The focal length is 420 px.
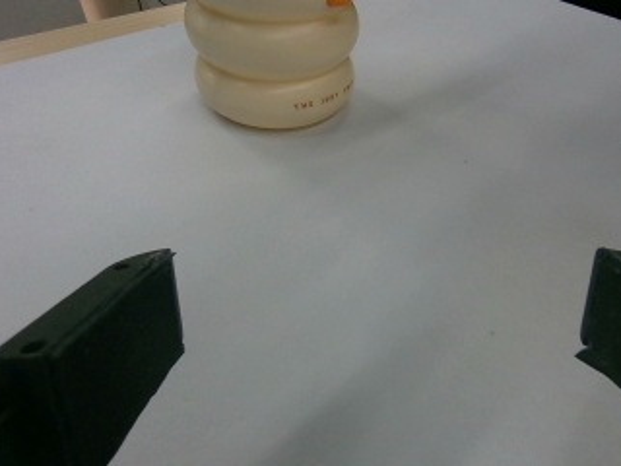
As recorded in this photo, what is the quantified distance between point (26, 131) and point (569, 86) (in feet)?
1.288

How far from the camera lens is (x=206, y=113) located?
288 millimetres

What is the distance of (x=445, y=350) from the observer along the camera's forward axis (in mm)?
169

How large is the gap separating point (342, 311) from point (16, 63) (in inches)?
12.42

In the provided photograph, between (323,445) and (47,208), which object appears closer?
(323,445)

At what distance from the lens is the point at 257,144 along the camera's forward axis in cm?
26.5

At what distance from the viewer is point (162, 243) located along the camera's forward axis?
209 millimetres

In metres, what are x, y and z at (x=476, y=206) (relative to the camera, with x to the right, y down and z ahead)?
(0.093, -0.015, 0.229)

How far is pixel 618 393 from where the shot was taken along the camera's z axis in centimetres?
15.5

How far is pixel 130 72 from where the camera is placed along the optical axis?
324 mm

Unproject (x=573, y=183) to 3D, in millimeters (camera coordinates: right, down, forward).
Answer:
(160, -30, 242)

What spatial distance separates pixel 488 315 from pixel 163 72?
11.20 inches

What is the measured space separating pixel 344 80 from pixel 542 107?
157 millimetres

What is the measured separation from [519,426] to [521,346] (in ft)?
0.112

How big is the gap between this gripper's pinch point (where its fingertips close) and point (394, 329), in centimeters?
7.4

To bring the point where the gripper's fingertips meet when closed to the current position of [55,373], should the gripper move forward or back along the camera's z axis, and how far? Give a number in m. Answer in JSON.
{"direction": "back", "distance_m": 0.053}

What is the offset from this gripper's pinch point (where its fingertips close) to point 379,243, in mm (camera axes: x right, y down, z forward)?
(15, -2, 98)

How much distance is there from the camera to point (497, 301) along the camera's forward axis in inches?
7.28

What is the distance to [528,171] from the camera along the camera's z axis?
0.819 feet

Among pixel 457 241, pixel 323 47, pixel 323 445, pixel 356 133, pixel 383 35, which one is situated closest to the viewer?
pixel 323 445

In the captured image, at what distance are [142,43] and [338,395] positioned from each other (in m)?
0.331

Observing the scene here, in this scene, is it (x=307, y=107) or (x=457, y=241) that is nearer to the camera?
(x=457, y=241)

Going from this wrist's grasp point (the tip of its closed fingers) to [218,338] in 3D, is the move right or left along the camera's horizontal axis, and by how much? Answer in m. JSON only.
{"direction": "left", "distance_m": 0.056}

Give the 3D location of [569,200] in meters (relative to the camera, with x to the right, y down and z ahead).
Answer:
(0.151, -0.019, 0.232)

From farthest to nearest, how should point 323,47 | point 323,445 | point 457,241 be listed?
point 323,47, point 457,241, point 323,445

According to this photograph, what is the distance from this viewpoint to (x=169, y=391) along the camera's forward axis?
15.9 cm

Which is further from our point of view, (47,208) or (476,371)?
(47,208)
